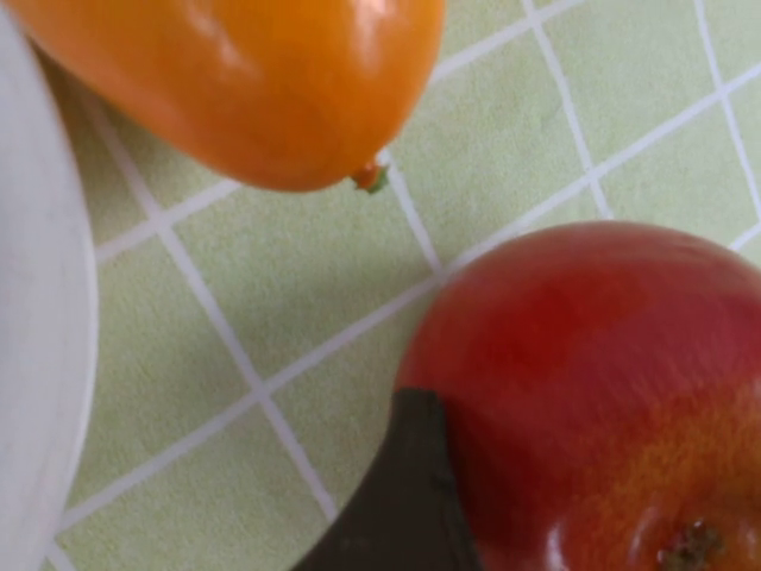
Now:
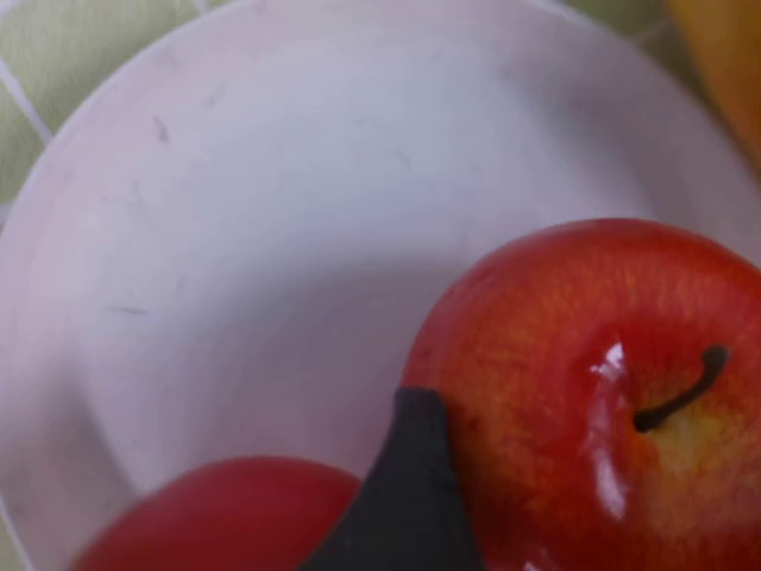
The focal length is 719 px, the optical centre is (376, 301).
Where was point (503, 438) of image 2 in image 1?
moved
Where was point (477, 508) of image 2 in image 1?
on the gripper
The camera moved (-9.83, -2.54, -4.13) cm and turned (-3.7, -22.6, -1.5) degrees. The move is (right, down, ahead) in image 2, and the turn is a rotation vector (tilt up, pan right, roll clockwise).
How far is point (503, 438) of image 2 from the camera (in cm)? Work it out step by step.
In image 1: it moved, so can't triangulate
Depth by eye ≈ 9.2 cm
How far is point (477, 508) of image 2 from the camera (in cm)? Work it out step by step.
In image 1: it moves with the camera, so can't triangulate
Depth by eye ≈ 9.3 cm
